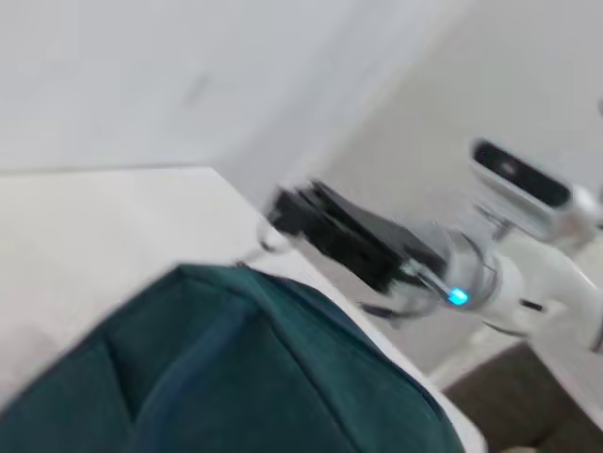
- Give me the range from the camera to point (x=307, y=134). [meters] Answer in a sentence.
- From where the picture was taken, point (x=307, y=134) is about 1.278 m away.
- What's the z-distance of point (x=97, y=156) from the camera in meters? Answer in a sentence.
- In camera coordinates, point (x=97, y=156) has a depth of 0.637 m.
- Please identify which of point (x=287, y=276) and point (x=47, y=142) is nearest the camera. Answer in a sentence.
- Between point (x=287, y=276) and point (x=47, y=142), the lens is nearest to point (x=47, y=142).
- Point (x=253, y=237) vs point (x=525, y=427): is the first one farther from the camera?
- No
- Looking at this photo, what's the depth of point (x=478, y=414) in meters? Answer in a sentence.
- Looking through the camera, point (x=478, y=414) is about 1.130 m away.
